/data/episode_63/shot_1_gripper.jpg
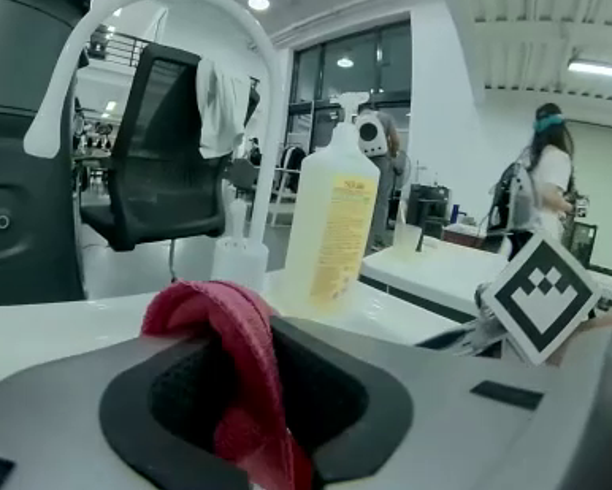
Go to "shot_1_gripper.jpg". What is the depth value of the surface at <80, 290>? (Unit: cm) around 39.6 cm
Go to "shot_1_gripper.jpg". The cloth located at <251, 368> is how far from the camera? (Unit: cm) around 9.2 cm
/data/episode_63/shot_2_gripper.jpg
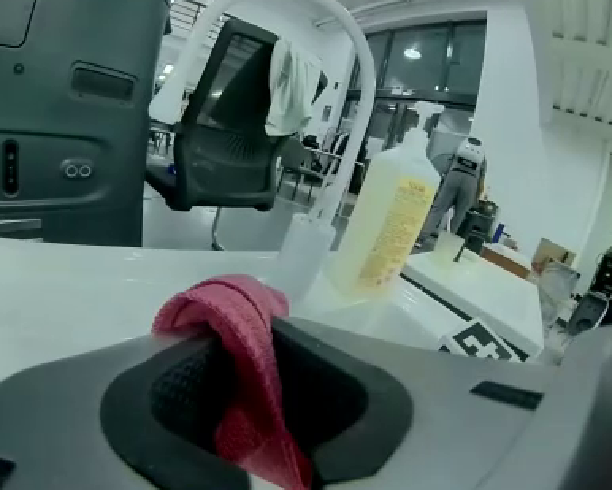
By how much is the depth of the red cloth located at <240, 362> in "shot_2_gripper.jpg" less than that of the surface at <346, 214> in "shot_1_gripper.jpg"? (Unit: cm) 22.0 cm
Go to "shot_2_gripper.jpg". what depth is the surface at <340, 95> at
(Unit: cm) around 565.5 cm
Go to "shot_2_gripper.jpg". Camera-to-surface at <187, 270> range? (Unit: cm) around 27.5 cm
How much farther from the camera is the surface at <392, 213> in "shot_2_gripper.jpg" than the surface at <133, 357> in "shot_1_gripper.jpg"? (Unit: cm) 27.8 cm
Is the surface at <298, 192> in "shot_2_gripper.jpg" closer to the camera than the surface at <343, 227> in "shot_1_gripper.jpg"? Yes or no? no
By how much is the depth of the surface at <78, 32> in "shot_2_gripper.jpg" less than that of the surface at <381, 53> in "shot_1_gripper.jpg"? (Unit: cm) 420.0 cm
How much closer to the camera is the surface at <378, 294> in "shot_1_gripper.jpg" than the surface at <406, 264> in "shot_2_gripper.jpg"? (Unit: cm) 23.8 cm
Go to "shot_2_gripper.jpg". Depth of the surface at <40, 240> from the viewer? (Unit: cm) around 27.0 cm
